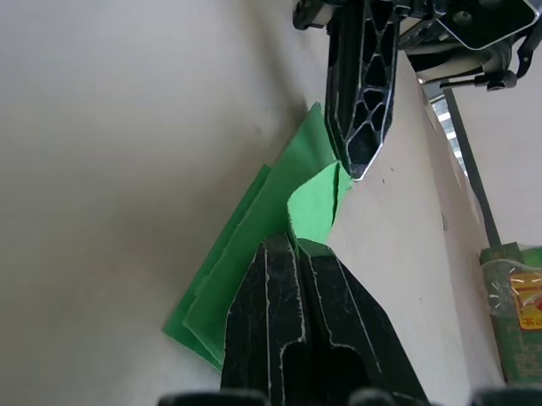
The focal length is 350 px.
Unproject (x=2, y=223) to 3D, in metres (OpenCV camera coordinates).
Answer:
(-0.053, 0.004, 0.067)

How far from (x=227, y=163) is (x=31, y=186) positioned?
6.3 cm

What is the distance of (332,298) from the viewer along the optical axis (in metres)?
0.067

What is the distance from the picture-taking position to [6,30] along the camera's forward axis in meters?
0.078

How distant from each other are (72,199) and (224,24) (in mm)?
107

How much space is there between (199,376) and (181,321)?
15 mm

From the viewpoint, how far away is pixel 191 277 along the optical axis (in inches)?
3.80

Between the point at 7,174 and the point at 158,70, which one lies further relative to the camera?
the point at 158,70

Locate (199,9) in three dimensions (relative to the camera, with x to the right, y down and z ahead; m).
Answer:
(-0.029, -0.078, 0.139)

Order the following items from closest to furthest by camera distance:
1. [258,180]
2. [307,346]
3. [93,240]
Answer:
[307,346]
[93,240]
[258,180]

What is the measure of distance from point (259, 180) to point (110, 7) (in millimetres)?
74

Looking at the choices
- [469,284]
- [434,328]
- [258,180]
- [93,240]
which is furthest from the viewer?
[469,284]

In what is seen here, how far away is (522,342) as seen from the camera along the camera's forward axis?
0.369 meters

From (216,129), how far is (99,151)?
1.83 inches

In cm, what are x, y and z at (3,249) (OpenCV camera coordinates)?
(-5.2, 0.9, 6.6)

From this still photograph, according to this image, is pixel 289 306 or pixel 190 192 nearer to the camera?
pixel 289 306

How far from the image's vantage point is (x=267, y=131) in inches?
5.96

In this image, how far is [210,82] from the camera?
131 mm

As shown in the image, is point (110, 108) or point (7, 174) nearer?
point (7, 174)

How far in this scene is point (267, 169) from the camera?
0.142 metres

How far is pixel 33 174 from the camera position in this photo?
0.244 feet

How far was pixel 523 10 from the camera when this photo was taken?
15.0cm
